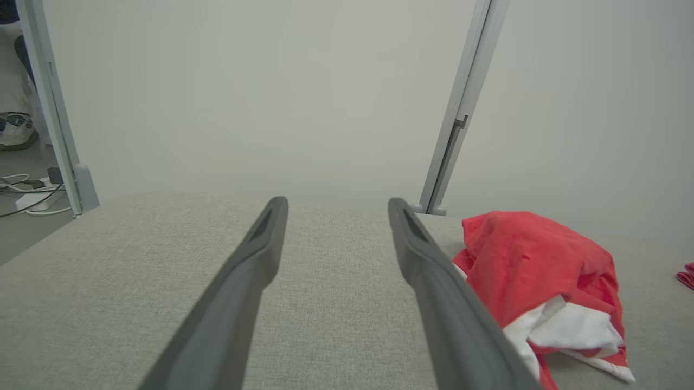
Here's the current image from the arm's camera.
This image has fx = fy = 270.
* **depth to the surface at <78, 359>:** 7 inches
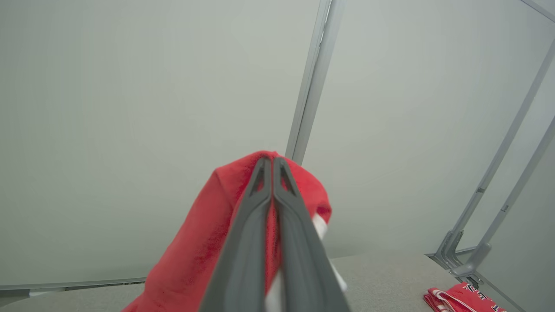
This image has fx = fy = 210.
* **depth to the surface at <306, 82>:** 24 inches
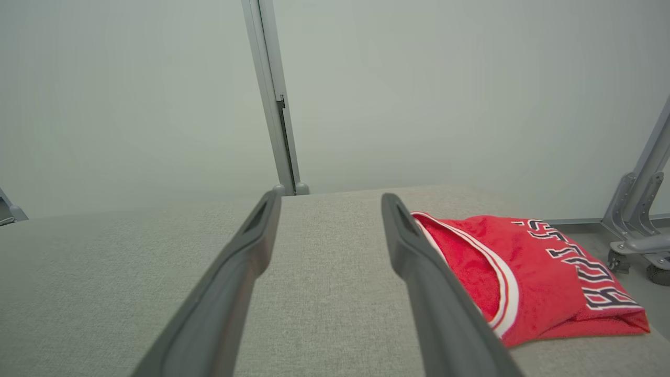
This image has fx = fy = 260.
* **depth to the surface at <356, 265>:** 12 inches
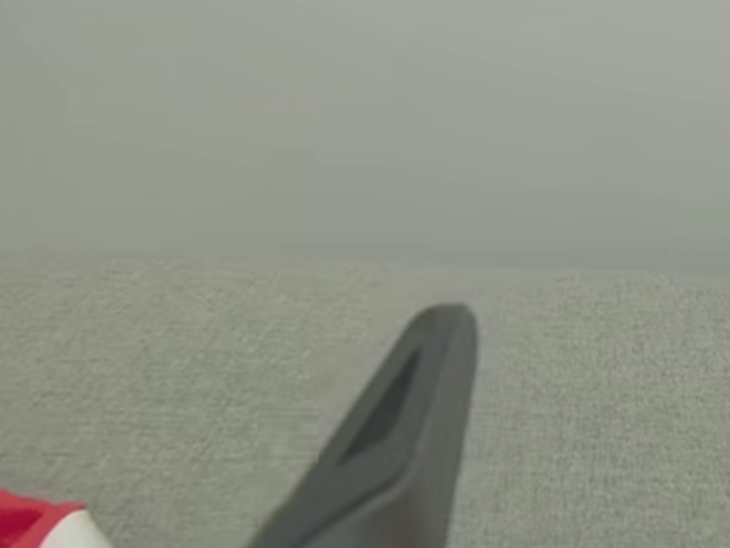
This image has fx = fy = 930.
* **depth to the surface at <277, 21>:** 26 inches
